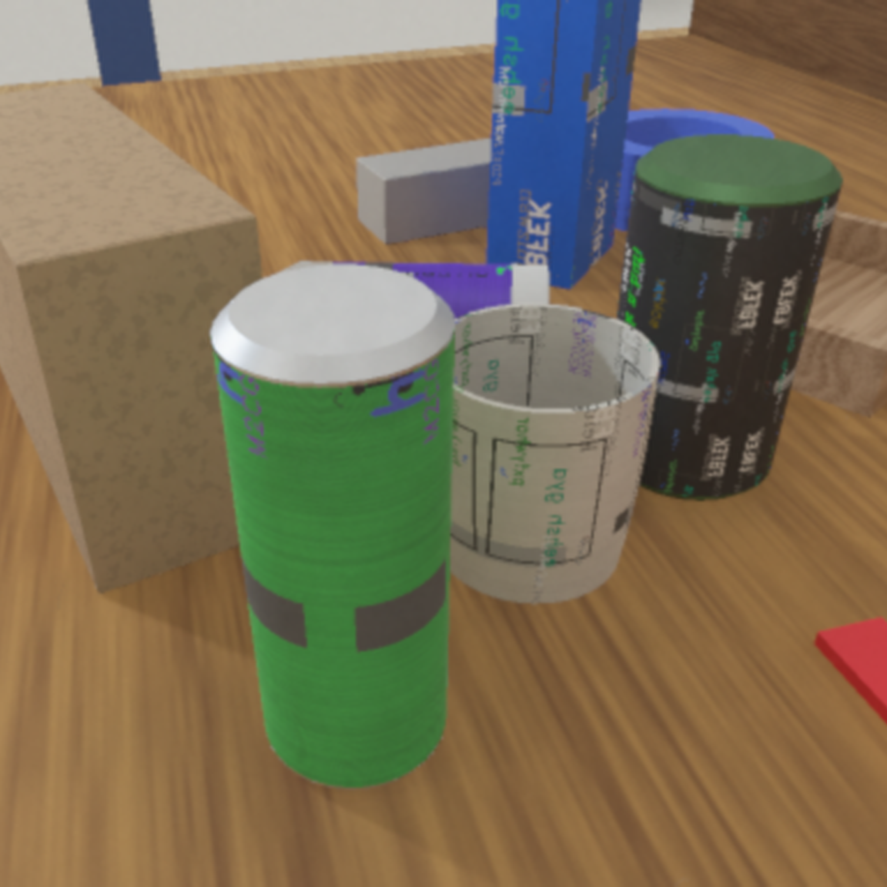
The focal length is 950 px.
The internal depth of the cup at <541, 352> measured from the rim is 7.5 centimetres.
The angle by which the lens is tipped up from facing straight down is 56 degrees.
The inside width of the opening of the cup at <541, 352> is 6.9 centimetres.
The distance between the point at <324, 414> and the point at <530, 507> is 12.2 centimetres.
